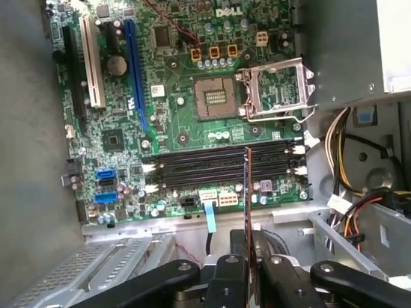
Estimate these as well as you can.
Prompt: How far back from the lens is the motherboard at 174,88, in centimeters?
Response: roughly 29.9 centimeters

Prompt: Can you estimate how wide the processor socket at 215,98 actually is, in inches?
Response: roughly 1.5 inches

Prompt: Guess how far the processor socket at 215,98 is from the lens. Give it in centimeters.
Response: roughly 29.9 centimeters

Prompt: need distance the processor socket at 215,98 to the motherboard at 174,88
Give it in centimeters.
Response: roughly 4.2 centimeters

